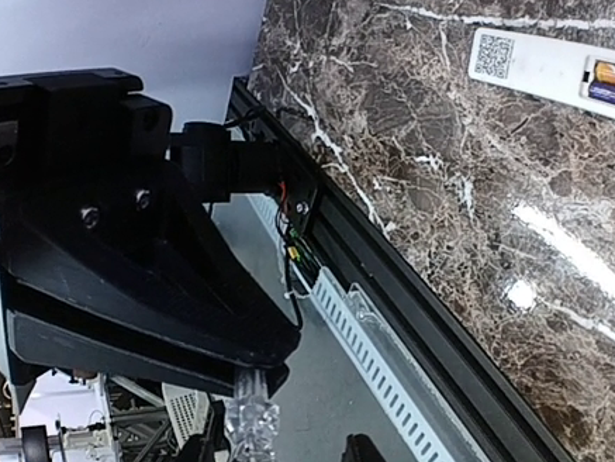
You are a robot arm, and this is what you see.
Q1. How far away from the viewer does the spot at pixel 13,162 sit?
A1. 4.6 in

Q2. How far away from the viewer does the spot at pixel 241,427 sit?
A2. 3.9 in

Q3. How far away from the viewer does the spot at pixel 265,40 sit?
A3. 24.3 in

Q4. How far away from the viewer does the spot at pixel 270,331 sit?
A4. 4.7 in

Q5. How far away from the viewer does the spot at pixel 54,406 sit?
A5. 129.5 in

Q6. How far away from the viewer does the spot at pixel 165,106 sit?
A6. 5.9 in

